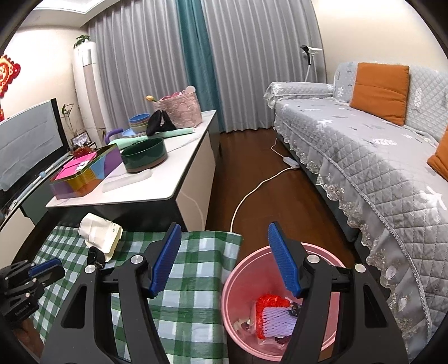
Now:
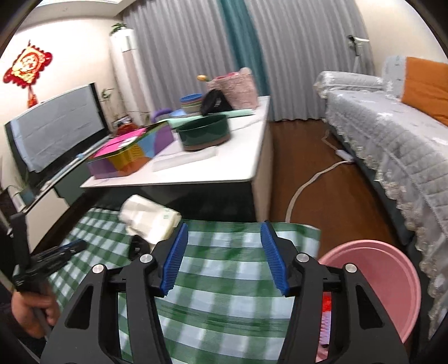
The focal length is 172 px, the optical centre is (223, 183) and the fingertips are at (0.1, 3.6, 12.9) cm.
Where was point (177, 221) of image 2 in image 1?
[120, 234]
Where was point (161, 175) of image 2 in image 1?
[108, 195]
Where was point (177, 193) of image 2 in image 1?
[121, 210]
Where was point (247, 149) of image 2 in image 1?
[176, 170]
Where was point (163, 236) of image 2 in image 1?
[111, 246]
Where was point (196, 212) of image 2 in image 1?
[139, 225]
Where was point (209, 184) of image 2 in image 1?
[143, 203]
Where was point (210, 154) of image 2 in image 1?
[146, 176]
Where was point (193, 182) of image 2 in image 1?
[131, 201]
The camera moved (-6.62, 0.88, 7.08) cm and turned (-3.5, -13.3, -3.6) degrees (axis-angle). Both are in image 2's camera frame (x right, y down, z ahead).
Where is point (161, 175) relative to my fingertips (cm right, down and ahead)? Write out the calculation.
Match in image 1: (108, 195)
Lens distortion: too large to triangulate
Depth by eye ~ 35.0 cm
Right of the camera ~ -13.4 cm
Down from the camera ~ -1.9 cm
From the fingertips = (right, down, depth) - fingertips = (-13.4, -1.9, 35.0) - (0.1, 3.6, 12.9) = (-13.5, -5.5, 22.1) cm
If I closed now, would that point be between the fingertips? no
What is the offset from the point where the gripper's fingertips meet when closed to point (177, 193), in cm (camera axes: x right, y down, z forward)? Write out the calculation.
Match in image 1: (121, 210)
Lens distortion: too large to triangulate
Depth by eye ~ 32.3 cm
Right of the camera ~ -8.9 cm
Down from the camera ~ 1.8 cm
From the fingertips = (right, down, depth) - fingertips = (-8.9, 1.8, 32.3) - (0.1, 3.6, 12.9) = (-9.0, -1.8, 19.4) cm
If I closed now, would that point be between the fingertips? no
